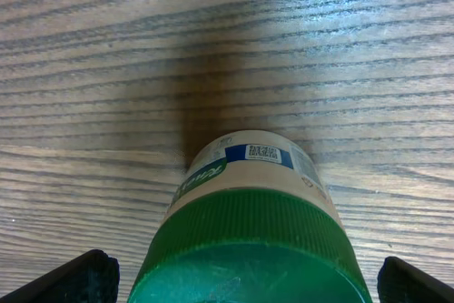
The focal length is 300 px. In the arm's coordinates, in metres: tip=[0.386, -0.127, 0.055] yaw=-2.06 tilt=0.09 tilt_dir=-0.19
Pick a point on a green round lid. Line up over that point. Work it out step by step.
Green round lid: pixel (250, 265)
Going straight down, the gripper lands at: (243, 269)
Gap right in the picture ≈ 0.002 m
Gap up in the picture ≈ 0.020 m
Picture right, in the arm's axes = (cos(yaw), sin(yaw)) = (cos(-2.06), sin(-2.06)) = (-0.470, -0.883)
Picture up, in the arm's axes = (-sin(yaw), cos(yaw)) = (0.883, -0.470)
Move = gap right × picture right + gap up × picture up = 0.002 × (-0.470, -0.883) + 0.020 × (0.883, -0.470) = (0.017, -0.011) m
New position = tip + move = (0.386, -0.127) + (0.017, -0.011) = (0.403, -0.138) m
Distance to move = √(0.017² + (-0.011)²) = 0.02025 m
Lined up before the move (within 0.02 m)? 0.02025 ≥ 0.02, so no
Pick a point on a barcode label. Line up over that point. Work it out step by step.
Barcode label: pixel (258, 153)
Going straight down, the gripper lands at: (243, 269)
Gap right in the picture ≈ 0.004 m
Gap up in the picture ≈ 0.029 m
Picture right, in the arm's axes = (cos(yaw), sin(yaw)) = (cos(-2.06), sin(-2.06)) = (-0.470, -0.883)
Picture up, in the arm's axes = (-sin(yaw), cos(yaw)) = (0.883, -0.470)
Move = gap right × picture right + gap up × picture up = 0.004 × (-0.470, -0.883) + 0.029 × (0.883, -0.470) = (0.024, -0.017) m
New position = tip + move = (0.386, -0.127) + (0.024, -0.017) = (0.410, -0.144) m
Distance to move = √(0.024² + (-0.017)²) = 0.029 m
Lined up before the move (within 0.02 m)? 0.029 ≥ 0.02, so no
